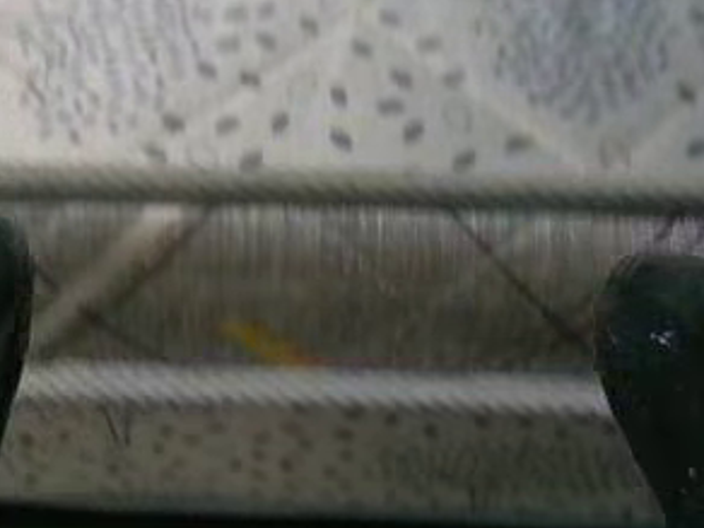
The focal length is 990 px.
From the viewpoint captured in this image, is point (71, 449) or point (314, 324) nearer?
point (314, 324)

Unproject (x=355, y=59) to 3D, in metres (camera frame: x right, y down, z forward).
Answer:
(0.001, -0.068, 0.326)

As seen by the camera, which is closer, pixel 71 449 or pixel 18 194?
pixel 18 194

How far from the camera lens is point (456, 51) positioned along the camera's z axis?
33.0cm

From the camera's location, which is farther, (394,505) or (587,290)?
(394,505)

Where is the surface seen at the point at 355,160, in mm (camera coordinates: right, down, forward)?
(1, -32, 305)

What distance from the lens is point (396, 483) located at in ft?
1.32

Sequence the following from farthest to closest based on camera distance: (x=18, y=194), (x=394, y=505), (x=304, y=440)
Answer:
(x=394, y=505) > (x=304, y=440) > (x=18, y=194)

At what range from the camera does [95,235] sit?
0.972ft

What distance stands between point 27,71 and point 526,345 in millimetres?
187

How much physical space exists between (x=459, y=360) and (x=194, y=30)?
143 mm

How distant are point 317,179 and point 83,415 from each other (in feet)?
0.42

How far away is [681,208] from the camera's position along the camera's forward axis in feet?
1.00

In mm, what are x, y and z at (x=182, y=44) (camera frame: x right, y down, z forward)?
(-58, -74, 327)

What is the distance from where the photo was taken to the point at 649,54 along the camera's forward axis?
0.33m

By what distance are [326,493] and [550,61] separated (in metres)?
0.20

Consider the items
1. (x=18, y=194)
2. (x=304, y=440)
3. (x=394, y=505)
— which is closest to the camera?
(x=18, y=194)

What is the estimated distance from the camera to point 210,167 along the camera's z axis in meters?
0.30

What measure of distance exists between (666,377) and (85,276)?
0.24 m

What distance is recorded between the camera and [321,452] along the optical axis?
1.224ft

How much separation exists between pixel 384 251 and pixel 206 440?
11.3 cm

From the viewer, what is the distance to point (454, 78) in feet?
1.06

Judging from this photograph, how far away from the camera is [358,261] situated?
302mm
